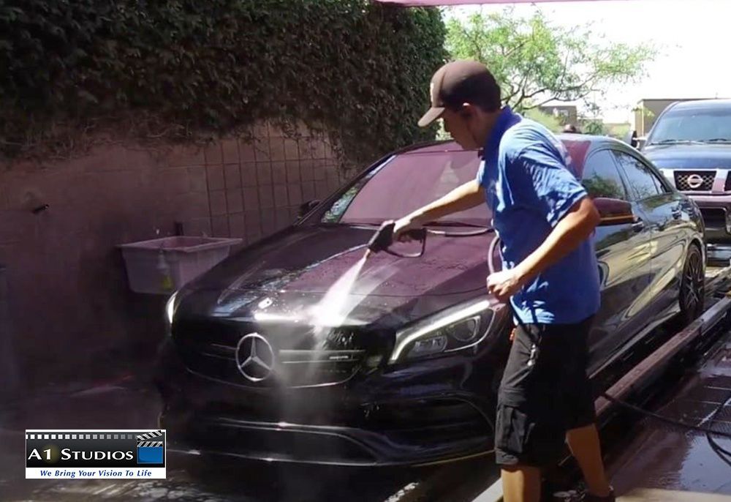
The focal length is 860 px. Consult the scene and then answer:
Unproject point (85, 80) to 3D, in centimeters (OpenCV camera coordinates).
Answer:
(-200, -122, 616)

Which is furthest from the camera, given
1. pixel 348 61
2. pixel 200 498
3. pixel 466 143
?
pixel 348 61

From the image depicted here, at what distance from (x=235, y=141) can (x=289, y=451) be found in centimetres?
459

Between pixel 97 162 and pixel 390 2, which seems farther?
pixel 390 2

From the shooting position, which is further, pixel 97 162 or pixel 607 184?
pixel 97 162

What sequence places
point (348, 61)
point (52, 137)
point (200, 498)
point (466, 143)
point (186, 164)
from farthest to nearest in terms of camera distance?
point (348, 61), point (186, 164), point (52, 137), point (200, 498), point (466, 143)

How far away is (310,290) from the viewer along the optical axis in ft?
13.2

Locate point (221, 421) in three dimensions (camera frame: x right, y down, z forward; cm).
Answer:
(-65, 77, 389)

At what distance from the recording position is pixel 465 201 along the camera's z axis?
12.0 feet

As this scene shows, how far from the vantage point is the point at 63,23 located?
5770 mm

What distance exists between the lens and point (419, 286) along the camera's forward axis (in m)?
3.93

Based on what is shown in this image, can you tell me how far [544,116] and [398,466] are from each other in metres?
21.3

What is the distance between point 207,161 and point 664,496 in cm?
505

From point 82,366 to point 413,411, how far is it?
11.5ft

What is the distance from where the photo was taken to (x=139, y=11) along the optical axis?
6352 millimetres

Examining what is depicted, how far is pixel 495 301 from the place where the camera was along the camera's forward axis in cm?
383

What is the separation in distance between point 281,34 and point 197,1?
3.51ft

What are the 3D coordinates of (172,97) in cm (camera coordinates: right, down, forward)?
(-155, -123, 692)

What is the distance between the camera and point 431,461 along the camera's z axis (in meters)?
3.67

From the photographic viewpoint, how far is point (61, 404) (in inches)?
218

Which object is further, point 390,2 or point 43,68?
point 390,2

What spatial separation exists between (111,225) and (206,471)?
2783mm

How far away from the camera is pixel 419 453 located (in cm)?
366
